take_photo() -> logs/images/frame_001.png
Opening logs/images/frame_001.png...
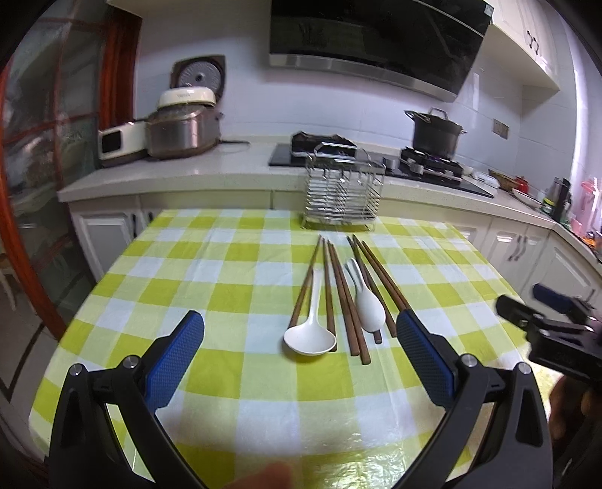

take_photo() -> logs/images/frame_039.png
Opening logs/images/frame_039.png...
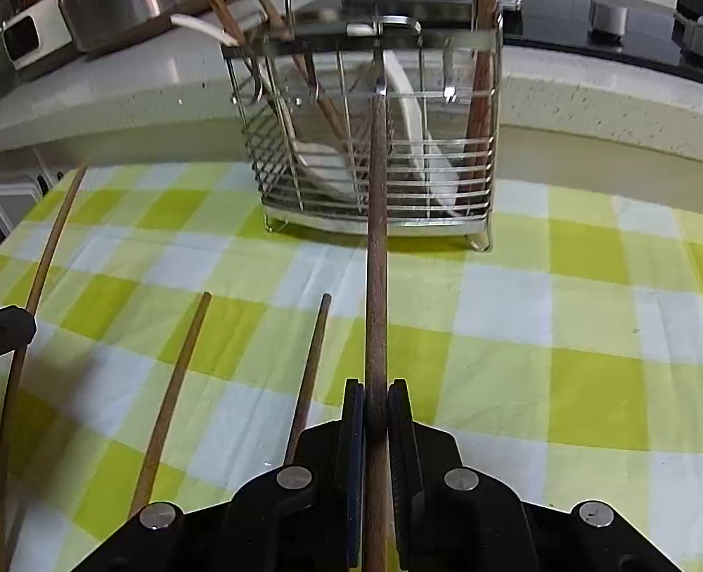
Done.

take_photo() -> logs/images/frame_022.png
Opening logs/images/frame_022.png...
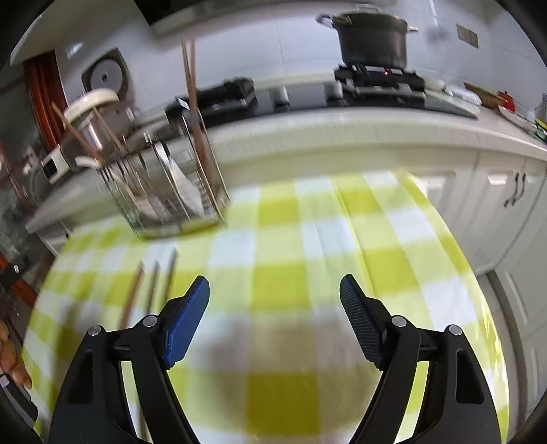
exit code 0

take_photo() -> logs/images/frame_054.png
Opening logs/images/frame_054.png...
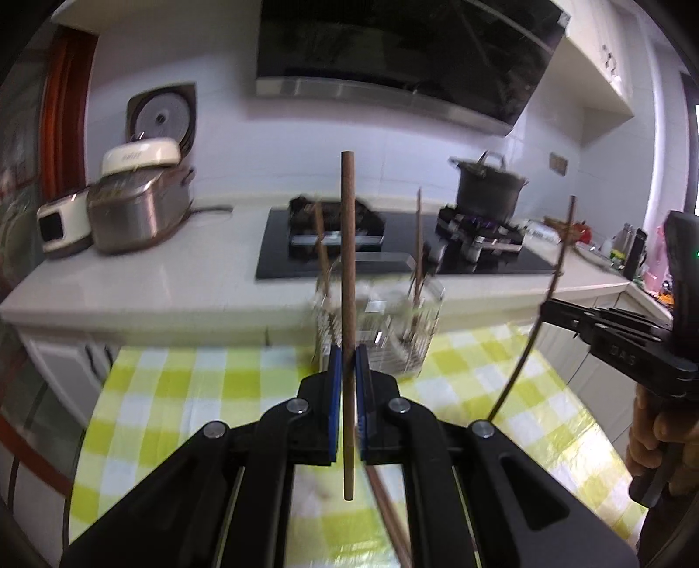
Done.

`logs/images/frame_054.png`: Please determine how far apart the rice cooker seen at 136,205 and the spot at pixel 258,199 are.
44.8 centimetres
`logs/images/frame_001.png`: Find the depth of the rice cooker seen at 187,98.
58.3 centimetres
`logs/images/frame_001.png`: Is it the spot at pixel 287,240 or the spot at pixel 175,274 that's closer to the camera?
the spot at pixel 175,274
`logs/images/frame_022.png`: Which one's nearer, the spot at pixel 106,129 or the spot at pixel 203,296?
the spot at pixel 203,296
